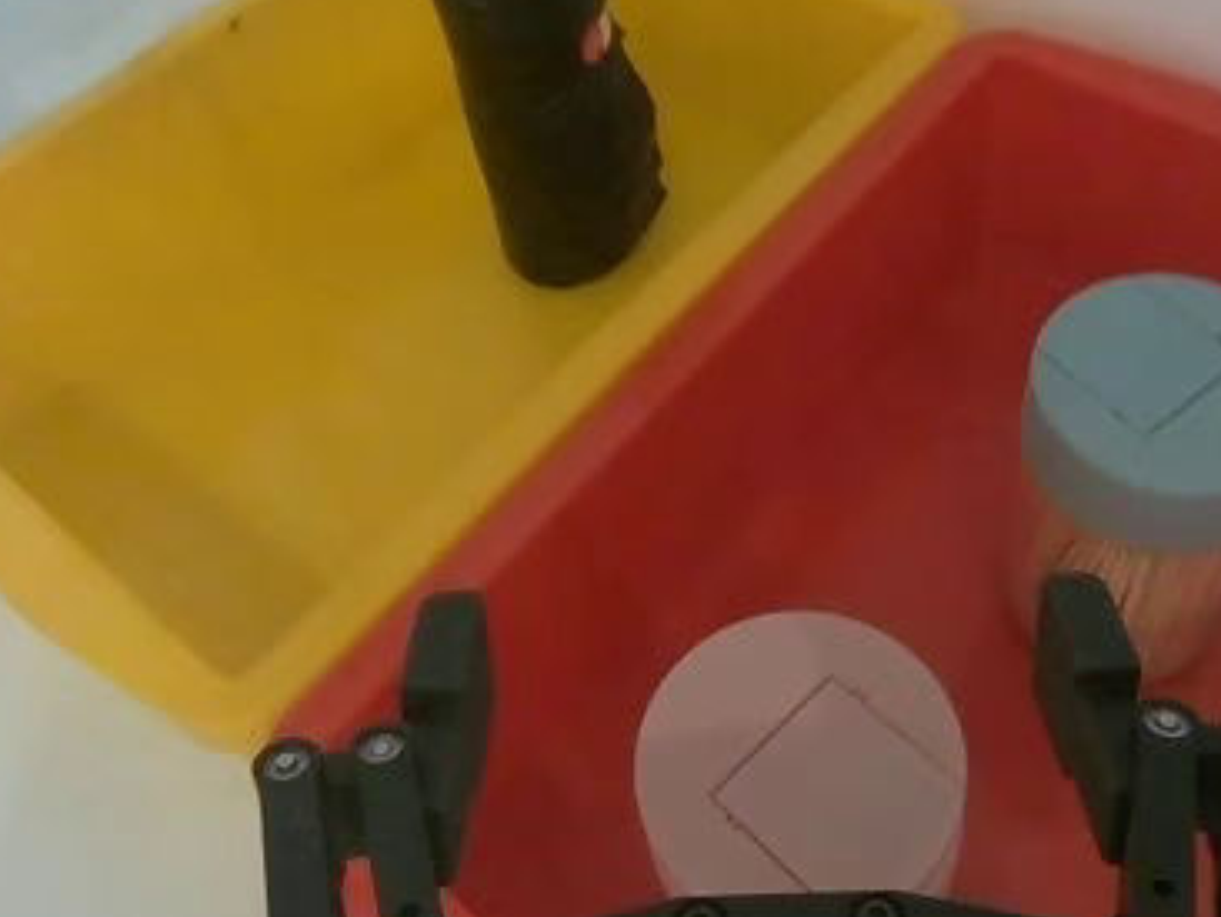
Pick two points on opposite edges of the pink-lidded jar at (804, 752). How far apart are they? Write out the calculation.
Physical size ≈ 5.3 cm
Edges: (634, 755), (965, 750)
Size in the image = √((965 - 634)² + (755 - 750)²) = 331 px
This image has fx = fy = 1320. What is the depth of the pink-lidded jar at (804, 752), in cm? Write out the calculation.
Distance from the camera = focal length × physical size / size in the image = 1320 × 5.3 / 331 = 21.1 cm
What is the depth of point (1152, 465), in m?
0.239
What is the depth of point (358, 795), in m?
0.146
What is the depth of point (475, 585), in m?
0.260
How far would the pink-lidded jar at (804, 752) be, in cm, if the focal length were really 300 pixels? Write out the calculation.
Distance from the camera = focal length × physical size / size in the image = 300 × 5.3 / 331 = 4.8 cm
